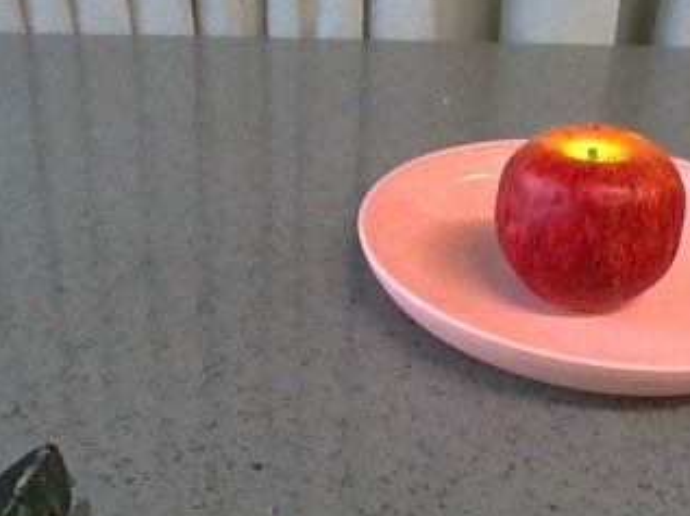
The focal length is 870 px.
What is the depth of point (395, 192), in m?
0.394
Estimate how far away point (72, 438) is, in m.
0.283
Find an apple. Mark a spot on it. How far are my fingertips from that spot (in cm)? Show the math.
Where the fingertips would meet: at (417, 457), depth: about 10.2 cm
Apple: at (590, 194), depth: about 30.8 cm
Forward = object depth - fingertip depth = 30.8 - 10.2 = 20.6 cm
Right of the fingertips: about 8.0 cm
Down from the fingertips: about -4.9 cm
Distance = sqrt(forward^2 + right^2 + down^2) = sqrt(20.6^2 + 8.0^2 + (-4.9)^2) = 22.6 cm
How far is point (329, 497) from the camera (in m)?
0.262
